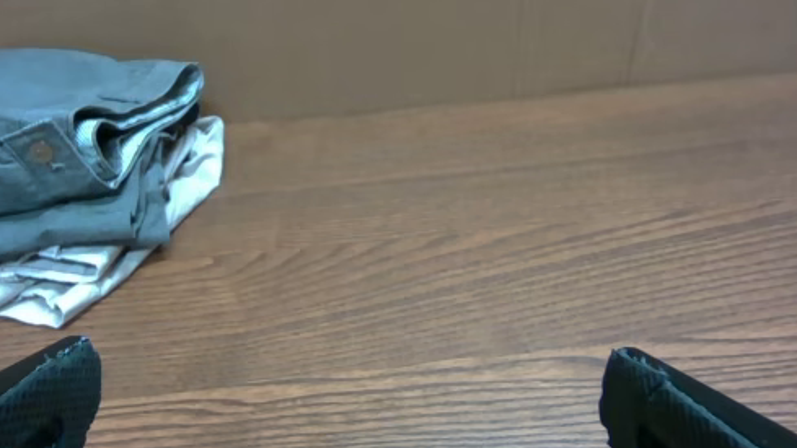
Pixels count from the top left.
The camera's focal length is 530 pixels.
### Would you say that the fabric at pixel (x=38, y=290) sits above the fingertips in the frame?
Yes.

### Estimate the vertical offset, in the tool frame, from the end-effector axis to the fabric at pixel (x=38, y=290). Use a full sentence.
The up/down offset of the fabric at pixel (x=38, y=290) from the tool axis, in the tool frame, is 149 millimeters down.

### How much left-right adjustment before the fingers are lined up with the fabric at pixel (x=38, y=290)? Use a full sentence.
In the left-right direction, the fabric at pixel (x=38, y=290) is displaced from the claw by 212 millimeters left.

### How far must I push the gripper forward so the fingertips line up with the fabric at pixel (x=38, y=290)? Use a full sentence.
The fabric at pixel (x=38, y=290) lies ahead of the gripper tips, along the gripper axis, by 213 millimeters.

